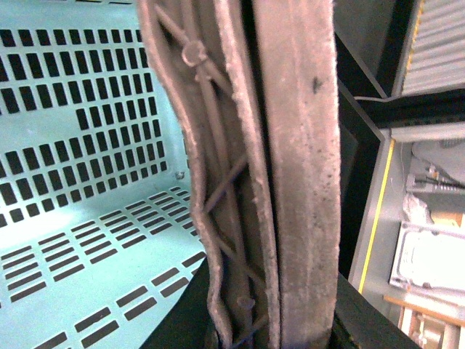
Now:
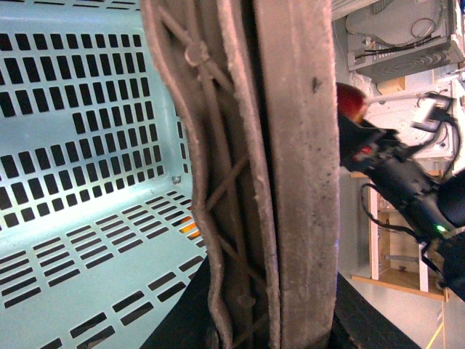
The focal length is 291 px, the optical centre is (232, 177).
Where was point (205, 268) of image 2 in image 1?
on the gripper
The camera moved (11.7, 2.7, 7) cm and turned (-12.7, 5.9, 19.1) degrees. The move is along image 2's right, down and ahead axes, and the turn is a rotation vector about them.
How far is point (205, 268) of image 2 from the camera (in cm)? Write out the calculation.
In image 1: it moves with the camera, so can't triangulate
Estimated depth ≈ 8.4 cm
